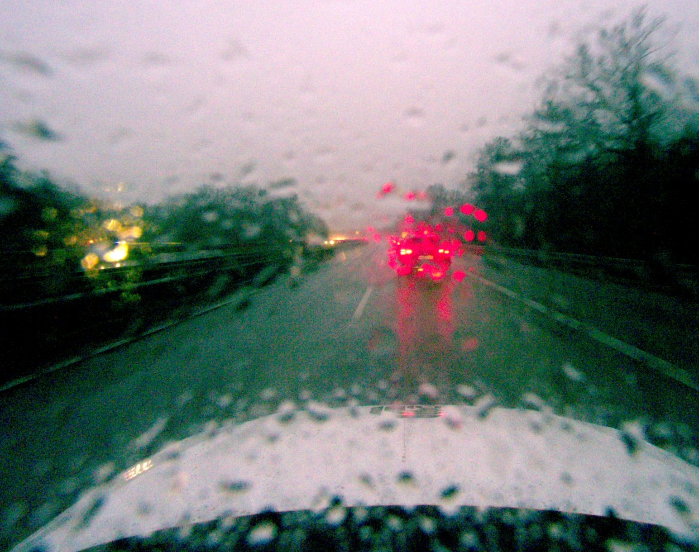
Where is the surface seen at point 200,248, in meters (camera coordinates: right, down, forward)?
(-4.63, -0.91, 14.58)

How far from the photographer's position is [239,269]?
62.0 feet

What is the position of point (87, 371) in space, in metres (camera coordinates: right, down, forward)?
(-3.03, 1.09, 5.70)

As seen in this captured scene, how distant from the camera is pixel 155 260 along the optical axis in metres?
12.2

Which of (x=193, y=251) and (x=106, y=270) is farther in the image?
(x=193, y=251)

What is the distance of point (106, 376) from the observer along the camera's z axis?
5609mm

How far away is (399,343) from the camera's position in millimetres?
6593

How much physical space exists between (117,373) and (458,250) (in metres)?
10.1

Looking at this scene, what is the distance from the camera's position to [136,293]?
1055 cm

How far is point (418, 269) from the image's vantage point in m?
13.5

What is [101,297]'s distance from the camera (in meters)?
10.9

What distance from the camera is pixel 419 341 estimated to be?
644 centimetres

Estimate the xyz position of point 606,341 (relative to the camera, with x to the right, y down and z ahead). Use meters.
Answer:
(3.70, 0.94, 5.99)

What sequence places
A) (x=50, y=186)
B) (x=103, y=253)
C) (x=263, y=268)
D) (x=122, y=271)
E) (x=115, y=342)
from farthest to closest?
(x=50, y=186), (x=263, y=268), (x=122, y=271), (x=103, y=253), (x=115, y=342)

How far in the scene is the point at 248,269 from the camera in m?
19.8

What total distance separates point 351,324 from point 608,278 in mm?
10356

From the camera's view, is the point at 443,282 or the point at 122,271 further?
the point at 443,282

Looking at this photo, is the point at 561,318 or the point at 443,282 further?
the point at 443,282

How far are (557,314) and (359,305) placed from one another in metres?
4.23

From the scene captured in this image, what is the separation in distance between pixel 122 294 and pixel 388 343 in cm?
714

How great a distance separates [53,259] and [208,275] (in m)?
7.98

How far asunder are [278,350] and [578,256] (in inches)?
987

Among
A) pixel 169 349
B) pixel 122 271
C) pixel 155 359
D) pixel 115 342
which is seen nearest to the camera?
pixel 155 359
